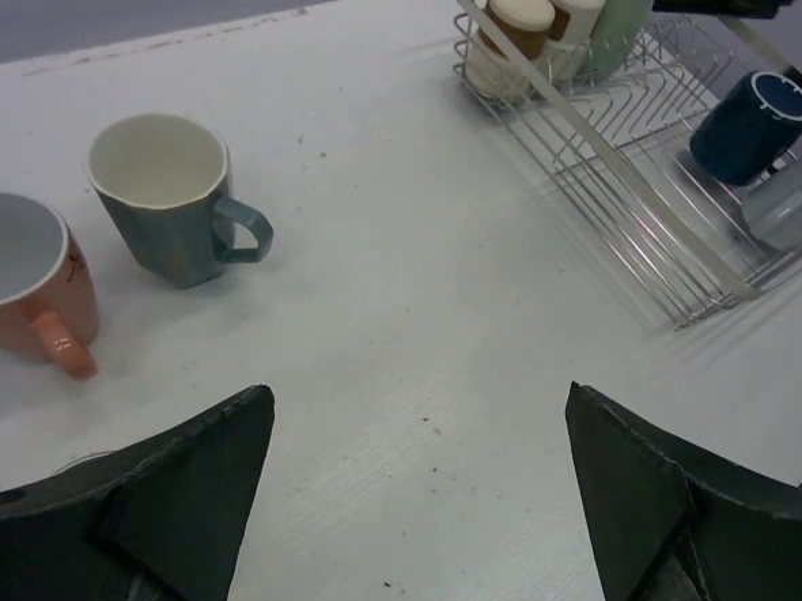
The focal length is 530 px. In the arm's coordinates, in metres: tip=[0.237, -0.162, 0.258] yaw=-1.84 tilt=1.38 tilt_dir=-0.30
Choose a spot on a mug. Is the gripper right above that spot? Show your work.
Mug: at (155, 166)
Spot straight below the gripper: (351, 551)
Gap right in the picture ~ -0.148 m
Gap up in the picture ~ 0.203 m
Picture right, in the arm's axes = (cos(yaw), sin(yaw)) = (cos(-1.84), sin(-1.84)) = (-0.266, -0.964)
Picture up, in the arm's axes = (-sin(yaw), cos(yaw)) = (0.964, -0.266)
Move = gap right * picture right + gap up * picture up = -0.148 * (-0.266, -0.964) + 0.203 * (0.964, -0.266) = (0.235, 0.089) m
Target = tip + move = (0.237, -0.162) + (0.235, 0.089) = (0.472, -0.073) m
Length of the move = sqrt(0.235**2 + 0.089**2) = 0.251 m
Lined up (within 0.02 m)? 0.251 >= 0.02, so no
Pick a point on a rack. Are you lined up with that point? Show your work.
Rack: at (593, 136)
Spot straight below the gripper: (351, 551)
Gap right in the picture ~ 0.163 m
Gap up in the picture ~ 0.307 m
Picture right, in the arm's axes = (cos(yaw), sin(yaw)) = (cos(-1.84), sin(-1.84)) = (-0.266, -0.964)
Picture up, in the arm's axes = (-sin(yaw), cos(yaw)) = (0.964, -0.266)
Move = gap right * picture right + gap up * picture up = 0.163 * (-0.266, -0.964) + 0.307 * (0.964, -0.266) = (0.253, -0.239) m
Target = tip + move = (0.237, -0.162) + (0.253, -0.239) = (0.490, -0.401) m
Length of the move = sqrt(0.253**2 + (-0.239)**2) = 0.348 m
Lined up (within 0.02 m)? 0.348 >= 0.02, so no
